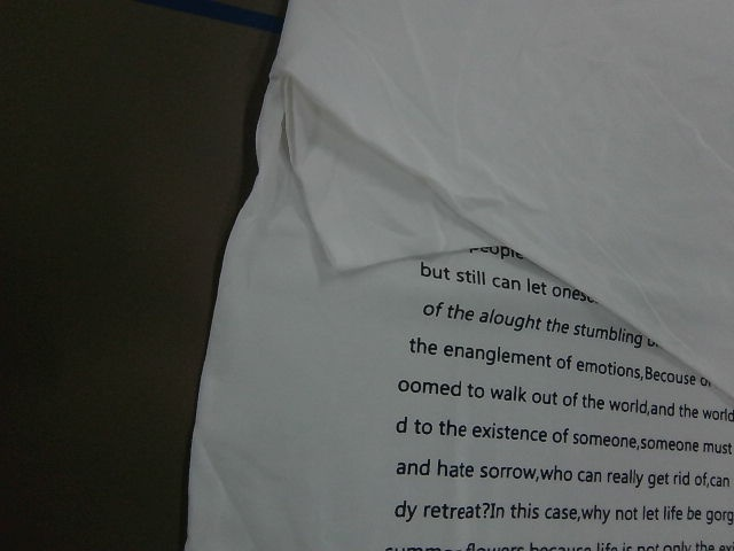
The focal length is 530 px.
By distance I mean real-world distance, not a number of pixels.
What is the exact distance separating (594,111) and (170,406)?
1.068 ft

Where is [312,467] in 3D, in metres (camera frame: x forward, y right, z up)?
(0.282, -0.029, -0.100)

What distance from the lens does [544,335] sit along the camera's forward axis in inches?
13.21

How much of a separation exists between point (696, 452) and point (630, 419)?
6.2cm

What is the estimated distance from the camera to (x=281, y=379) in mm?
281

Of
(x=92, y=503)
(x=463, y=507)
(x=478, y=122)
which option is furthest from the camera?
(x=478, y=122)

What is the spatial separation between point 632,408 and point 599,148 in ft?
0.57

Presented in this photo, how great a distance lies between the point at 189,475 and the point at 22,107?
19.7 centimetres

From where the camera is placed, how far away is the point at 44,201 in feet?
0.84

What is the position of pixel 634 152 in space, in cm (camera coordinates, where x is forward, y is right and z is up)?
(37.3, 18.7, 8.9)

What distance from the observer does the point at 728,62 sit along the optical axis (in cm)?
41.3

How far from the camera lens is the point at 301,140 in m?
0.30

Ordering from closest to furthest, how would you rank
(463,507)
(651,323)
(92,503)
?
1. (92,503)
2. (463,507)
3. (651,323)

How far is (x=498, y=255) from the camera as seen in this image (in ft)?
1.09

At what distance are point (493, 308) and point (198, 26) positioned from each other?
9.05 inches

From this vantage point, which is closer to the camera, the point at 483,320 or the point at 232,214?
the point at 232,214

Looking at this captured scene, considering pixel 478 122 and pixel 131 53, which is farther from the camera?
pixel 478 122

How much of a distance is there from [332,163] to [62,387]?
177mm

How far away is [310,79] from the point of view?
0.30 metres

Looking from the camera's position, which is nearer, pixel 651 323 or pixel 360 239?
pixel 360 239

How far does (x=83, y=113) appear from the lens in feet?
0.87

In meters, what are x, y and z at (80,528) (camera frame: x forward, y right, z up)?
(0.247, -0.133, -0.116)

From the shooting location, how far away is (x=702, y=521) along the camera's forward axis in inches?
14.19
